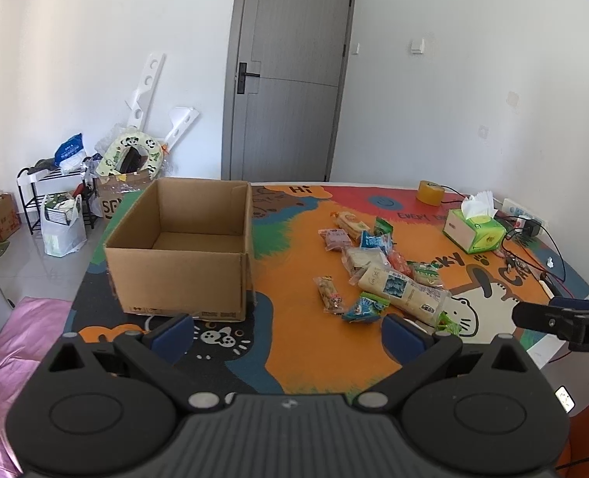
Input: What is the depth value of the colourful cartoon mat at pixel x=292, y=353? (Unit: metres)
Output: about 0.290 metres
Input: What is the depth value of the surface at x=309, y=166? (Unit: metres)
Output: about 2.211 metres
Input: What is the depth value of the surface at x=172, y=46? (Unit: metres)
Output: about 1.445 metres
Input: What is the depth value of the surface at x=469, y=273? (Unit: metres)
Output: about 0.464 metres
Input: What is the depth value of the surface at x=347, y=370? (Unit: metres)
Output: about 0.275 metres
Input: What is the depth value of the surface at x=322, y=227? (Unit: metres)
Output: about 0.544 metres
